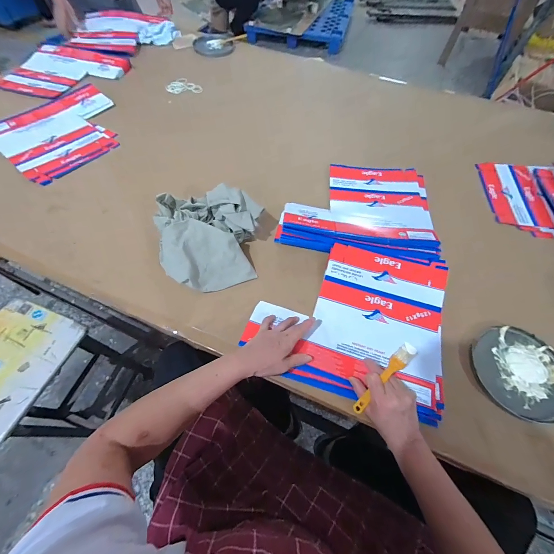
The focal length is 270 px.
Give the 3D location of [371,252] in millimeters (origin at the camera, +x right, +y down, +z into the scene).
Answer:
(209, -55, 603)

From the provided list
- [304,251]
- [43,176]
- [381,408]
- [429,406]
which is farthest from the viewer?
[43,176]

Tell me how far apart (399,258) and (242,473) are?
19.92 inches

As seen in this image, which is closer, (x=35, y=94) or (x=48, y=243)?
(x=48, y=243)

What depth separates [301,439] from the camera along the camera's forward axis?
1026 millimetres

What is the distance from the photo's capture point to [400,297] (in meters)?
0.557

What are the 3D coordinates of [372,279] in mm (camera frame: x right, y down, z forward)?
(201, 5, 575)

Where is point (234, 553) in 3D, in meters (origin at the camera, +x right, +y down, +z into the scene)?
(-0.034, 0.219, 0.217)

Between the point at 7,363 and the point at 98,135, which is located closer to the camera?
the point at 7,363

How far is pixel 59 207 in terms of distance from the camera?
0.701m

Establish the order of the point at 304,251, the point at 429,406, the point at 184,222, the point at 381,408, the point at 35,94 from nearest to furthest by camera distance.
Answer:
the point at 381,408 < the point at 429,406 < the point at 184,222 < the point at 304,251 < the point at 35,94

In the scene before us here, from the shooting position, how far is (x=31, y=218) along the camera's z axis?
2.218 feet

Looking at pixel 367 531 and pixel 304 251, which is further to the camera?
pixel 304 251

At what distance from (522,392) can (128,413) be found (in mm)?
636

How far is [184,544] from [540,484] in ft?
1.712

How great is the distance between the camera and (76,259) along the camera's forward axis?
24.82 inches

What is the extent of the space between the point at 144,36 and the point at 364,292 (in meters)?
1.364

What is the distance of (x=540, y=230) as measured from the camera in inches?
27.09

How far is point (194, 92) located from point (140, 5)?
33.66 inches

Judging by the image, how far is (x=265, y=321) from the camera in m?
0.517

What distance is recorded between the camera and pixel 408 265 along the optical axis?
0.583 meters

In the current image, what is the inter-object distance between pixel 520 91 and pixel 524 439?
2.141 metres

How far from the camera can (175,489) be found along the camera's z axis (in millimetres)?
401
